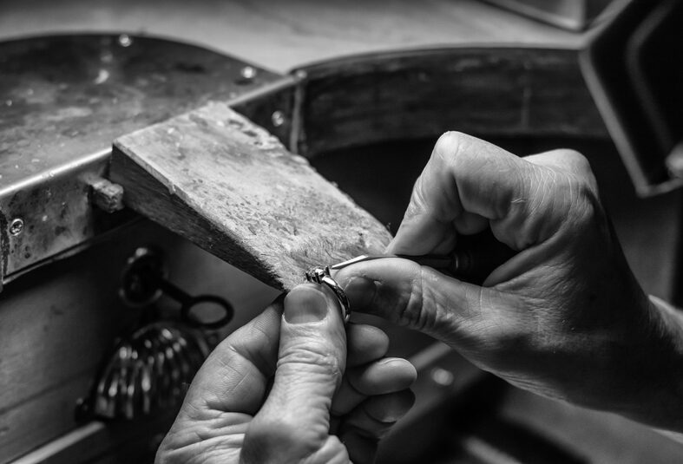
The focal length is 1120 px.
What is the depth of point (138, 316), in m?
0.526
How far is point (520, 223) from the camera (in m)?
0.433
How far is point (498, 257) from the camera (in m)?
0.449
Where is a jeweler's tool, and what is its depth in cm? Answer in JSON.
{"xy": [458, 260], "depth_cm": 44.5}
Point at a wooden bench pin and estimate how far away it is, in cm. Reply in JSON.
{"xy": [240, 196], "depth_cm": 44.6}
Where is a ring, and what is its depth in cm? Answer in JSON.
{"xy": [332, 285], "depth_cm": 41.5}
